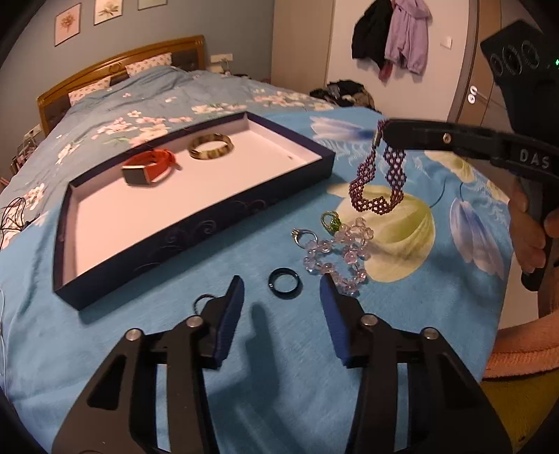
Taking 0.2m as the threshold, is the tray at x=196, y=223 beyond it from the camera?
no
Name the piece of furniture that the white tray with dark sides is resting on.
the bed
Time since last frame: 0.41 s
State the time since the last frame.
The time since the last frame is 0.41 s.
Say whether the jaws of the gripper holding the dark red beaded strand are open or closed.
closed
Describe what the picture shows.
A black gripper holds up a dark red beaded strand over a bed with a blue floral cover, where a white tray with dark sides and several pieces of jewellery lie.
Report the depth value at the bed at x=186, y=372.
roughly 0.049m
